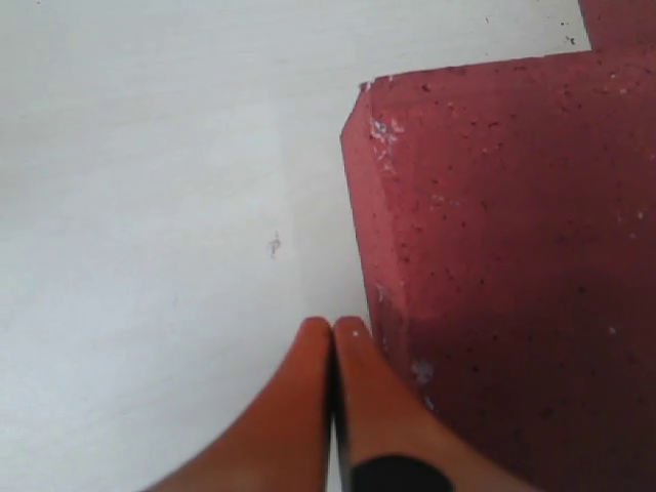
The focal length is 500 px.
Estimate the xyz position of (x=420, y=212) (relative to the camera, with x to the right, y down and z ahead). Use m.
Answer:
(0.022, -0.002, 0.121)

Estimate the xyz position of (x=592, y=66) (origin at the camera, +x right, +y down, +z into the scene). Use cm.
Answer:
(6.8, -4.0, 13.1)

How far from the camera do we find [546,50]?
0.191m

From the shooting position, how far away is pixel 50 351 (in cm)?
15.5

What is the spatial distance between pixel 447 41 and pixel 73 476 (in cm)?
18.9

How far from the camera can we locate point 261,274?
166mm

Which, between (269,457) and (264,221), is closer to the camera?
(269,457)

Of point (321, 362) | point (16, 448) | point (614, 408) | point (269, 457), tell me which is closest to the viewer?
point (269, 457)

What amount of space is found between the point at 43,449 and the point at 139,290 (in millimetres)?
53

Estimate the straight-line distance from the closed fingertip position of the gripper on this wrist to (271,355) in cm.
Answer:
4.8

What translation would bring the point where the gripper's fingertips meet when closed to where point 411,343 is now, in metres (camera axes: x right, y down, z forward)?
(0.018, -0.004, -0.004)

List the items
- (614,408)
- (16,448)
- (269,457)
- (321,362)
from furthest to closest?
(16,448) → (614,408) → (321,362) → (269,457)

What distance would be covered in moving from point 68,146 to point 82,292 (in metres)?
0.048

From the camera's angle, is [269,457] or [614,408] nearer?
[269,457]

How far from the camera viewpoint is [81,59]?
0.171 m

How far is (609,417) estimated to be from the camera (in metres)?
0.116

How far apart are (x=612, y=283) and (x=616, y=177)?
0.027 metres

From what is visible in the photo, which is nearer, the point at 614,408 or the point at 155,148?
the point at 614,408

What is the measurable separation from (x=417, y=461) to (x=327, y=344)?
3.9cm

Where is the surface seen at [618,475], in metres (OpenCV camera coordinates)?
(0.066, 0.057, 0.115)

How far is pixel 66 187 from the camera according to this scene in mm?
164

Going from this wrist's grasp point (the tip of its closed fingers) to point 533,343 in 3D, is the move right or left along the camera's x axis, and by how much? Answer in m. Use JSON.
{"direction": "right", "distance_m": 0.046}

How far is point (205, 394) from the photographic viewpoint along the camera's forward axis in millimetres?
158

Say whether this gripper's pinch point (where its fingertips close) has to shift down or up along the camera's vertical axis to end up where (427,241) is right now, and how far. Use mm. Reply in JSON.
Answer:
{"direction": "up", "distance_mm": 27}

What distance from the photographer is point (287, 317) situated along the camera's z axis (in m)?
0.165

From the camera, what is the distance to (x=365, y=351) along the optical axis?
0.098 metres

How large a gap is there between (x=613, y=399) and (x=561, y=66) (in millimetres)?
82
